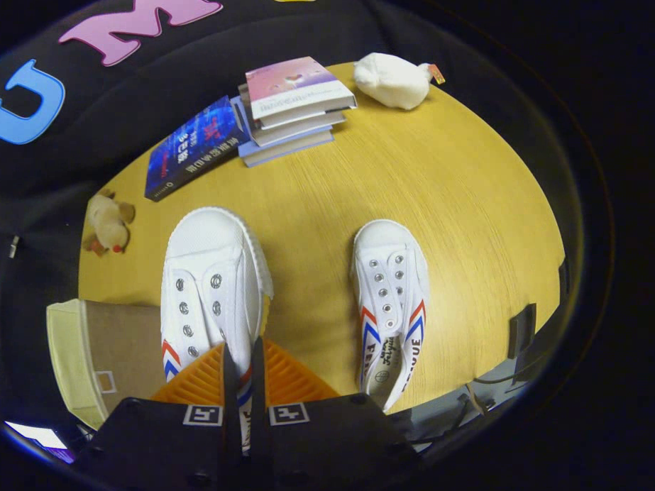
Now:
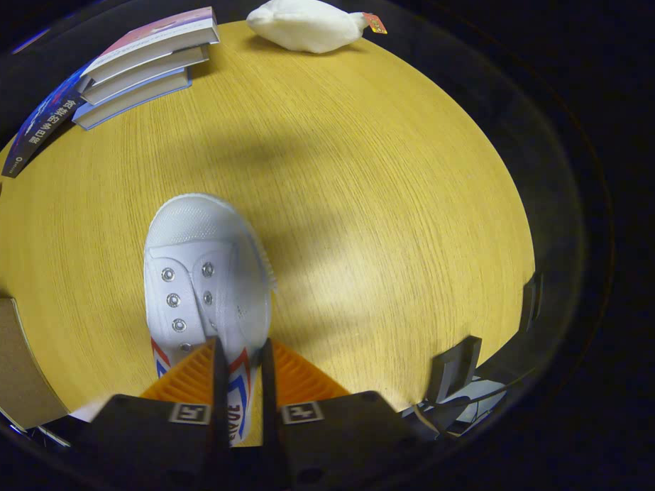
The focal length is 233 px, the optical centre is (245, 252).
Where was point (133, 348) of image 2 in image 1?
[320, 334]
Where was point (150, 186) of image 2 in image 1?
[333, 215]
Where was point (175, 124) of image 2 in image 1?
[338, 171]
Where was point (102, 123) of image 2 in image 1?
[265, 163]
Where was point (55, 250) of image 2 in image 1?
hidden
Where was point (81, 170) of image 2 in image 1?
[259, 200]
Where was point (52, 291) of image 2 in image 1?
hidden
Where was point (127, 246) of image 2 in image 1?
[321, 256]
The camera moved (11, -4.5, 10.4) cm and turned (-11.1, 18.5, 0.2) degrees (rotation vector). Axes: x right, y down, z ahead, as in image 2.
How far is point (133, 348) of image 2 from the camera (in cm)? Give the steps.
Match in image 1: (320, 334)
Lens distortion: too large to triangulate
Depth by eye ≈ 18.8 cm
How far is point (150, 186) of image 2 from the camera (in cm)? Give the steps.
Match in image 1: (333, 215)
Lens distortion: too large to triangulate
Depth by eye ≈ 19.8 cm
